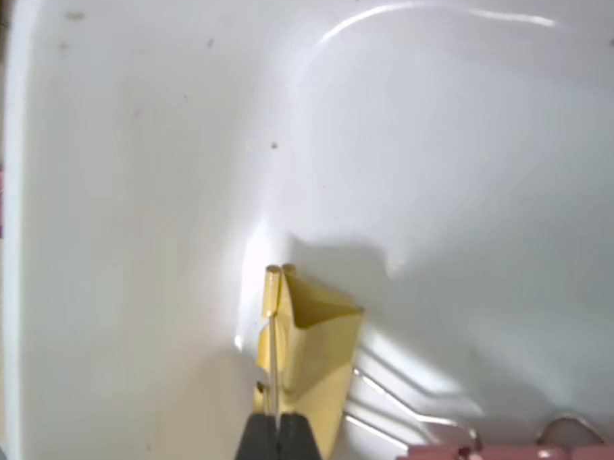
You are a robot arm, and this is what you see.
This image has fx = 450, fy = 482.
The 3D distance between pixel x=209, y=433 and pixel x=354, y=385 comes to 1.7 in.
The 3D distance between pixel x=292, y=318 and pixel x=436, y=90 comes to 2.3 in.
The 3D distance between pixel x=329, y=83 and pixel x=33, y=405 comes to 3.6 in.
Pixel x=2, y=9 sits 6.8 in from the camera.
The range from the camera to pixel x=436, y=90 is 3.8 in.
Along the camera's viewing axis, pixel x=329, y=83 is 4.2 in out.
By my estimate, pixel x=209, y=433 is 5.1 in from the camera.
